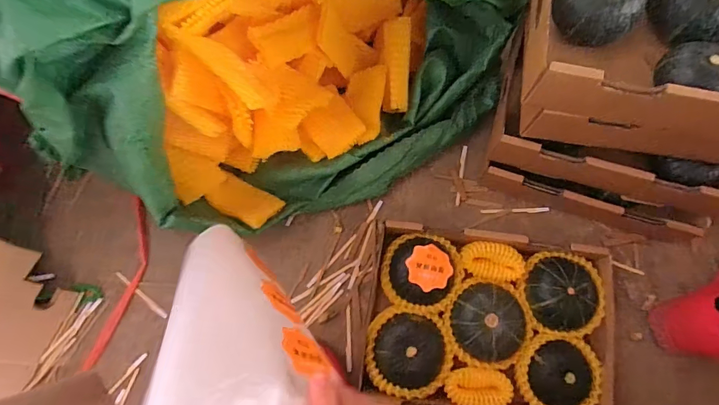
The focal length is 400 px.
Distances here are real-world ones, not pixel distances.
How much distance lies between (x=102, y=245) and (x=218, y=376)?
488 mm

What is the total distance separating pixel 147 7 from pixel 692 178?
637mm

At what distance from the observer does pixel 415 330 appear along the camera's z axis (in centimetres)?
49.7

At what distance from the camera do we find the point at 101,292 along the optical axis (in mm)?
620

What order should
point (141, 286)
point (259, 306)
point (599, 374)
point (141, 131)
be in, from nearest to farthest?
point (259, 306) < point (141, 131) < point (599, 374) < point (141, 286)

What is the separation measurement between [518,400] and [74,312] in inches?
24.73

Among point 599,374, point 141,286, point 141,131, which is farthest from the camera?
point 141,286

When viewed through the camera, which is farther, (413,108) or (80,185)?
(80,185)

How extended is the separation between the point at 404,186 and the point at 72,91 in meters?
0.423

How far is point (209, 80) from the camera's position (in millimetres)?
496

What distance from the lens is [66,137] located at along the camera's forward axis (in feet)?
1.492

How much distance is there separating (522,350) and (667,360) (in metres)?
0.204

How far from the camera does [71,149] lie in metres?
0.472

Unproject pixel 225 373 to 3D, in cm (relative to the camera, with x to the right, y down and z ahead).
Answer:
(-9.0, 11.7, 28.1)

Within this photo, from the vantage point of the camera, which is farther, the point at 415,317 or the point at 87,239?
the point at 87,239

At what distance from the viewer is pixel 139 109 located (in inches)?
16.77

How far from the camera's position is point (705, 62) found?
360 mm

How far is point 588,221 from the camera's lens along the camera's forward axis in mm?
579

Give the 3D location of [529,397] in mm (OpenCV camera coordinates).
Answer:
(216, 246, 488)

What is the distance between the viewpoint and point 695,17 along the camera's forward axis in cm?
37.4

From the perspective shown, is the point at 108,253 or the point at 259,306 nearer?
the point at 259,306

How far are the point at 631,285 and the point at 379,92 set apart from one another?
0.474 metres

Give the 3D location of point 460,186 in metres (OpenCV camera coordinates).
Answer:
(0.161, -0.026, 0.615)
